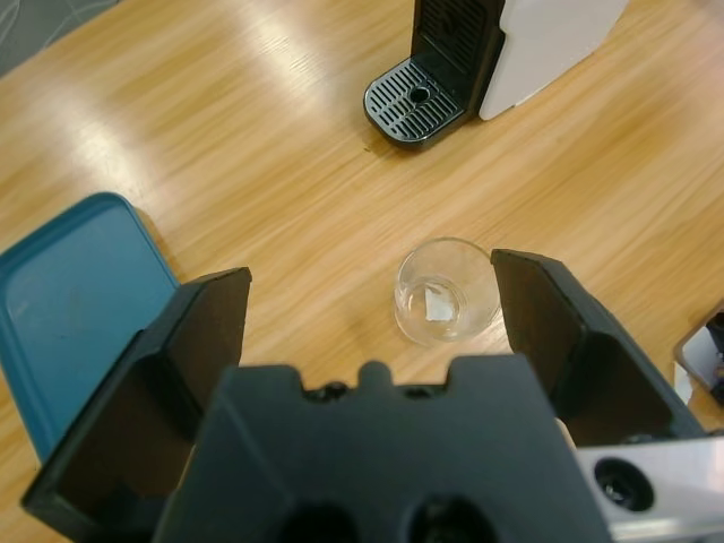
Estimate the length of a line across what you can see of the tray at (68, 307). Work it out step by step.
Actual size ≈ 19.0 cm
Edge pixels: (7, 379), (136, 214)
Apparent size = √((136 − 7)² + (379 − 214)²) = 209 px
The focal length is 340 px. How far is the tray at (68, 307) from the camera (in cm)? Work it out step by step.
Depth = focal length × actual size / apparent size = 340 × 19.0 / 209 = 30.9 cm
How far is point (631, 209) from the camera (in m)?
0.321
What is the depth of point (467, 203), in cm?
32.8
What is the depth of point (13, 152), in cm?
35.6
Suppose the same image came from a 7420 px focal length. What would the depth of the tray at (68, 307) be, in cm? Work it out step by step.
Depth = focal length × actual size / apparent size = 7420 × 19.0 / 209 = 674.5 cm
